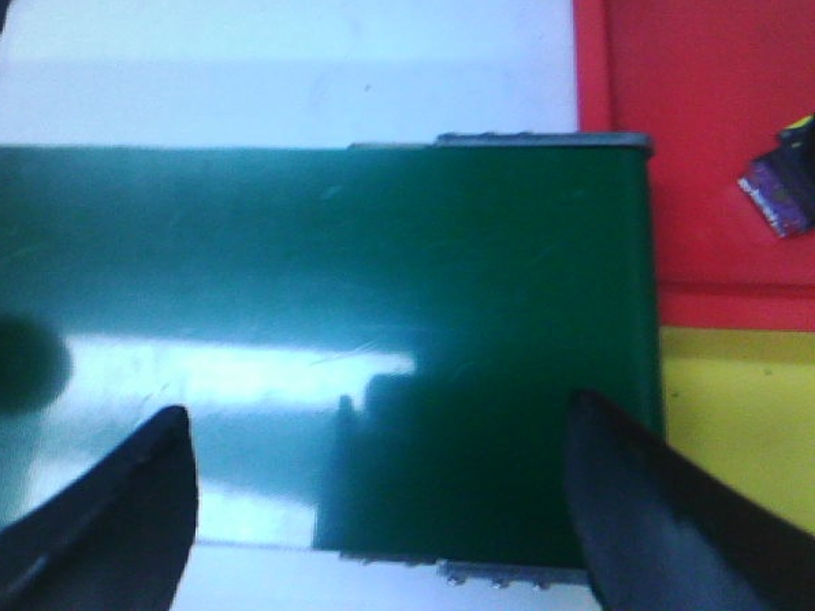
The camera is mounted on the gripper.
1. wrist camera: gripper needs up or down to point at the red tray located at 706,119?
up
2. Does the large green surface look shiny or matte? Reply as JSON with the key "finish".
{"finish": "shiny"}
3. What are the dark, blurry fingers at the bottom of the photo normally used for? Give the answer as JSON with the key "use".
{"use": "gripping and picking up objects"}
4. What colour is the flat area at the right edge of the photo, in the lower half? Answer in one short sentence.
It is yellow.
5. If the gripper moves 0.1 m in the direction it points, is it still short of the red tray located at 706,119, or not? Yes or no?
yes
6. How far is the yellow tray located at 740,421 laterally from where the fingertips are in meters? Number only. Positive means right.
+0.151
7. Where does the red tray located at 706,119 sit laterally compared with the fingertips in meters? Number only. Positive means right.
+0.150
